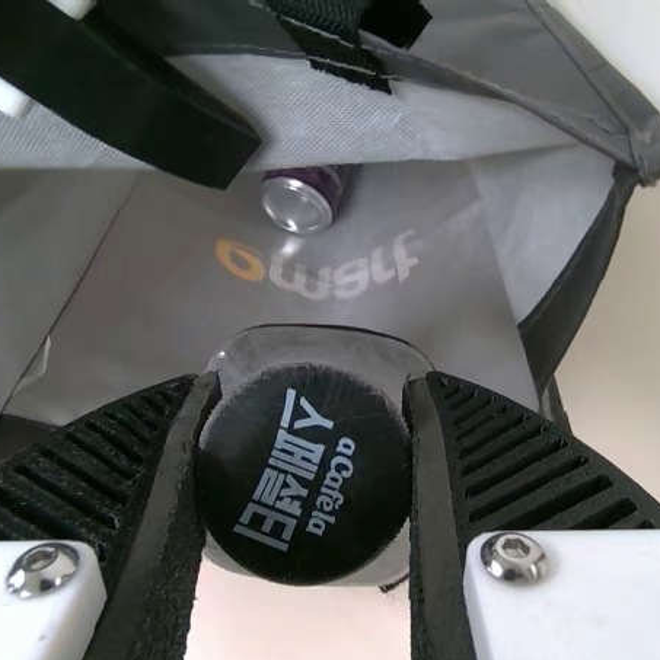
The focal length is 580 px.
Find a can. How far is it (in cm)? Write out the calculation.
Position in the image: (297, 201)
Endpoints: (261, 201), (341, 201)
Size in pixels = 341 − 261 = 80 px
Physical size ≈ 5.7 cm
Distance = focal length × physical size ÷ size in pixels = 580 × 5.7 ÷ 80 = 41.3 cm
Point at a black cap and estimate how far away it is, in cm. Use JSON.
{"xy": [302, 472], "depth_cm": 9.5}
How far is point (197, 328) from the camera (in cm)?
32.3
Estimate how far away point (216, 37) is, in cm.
16.8
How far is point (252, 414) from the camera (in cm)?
9.6
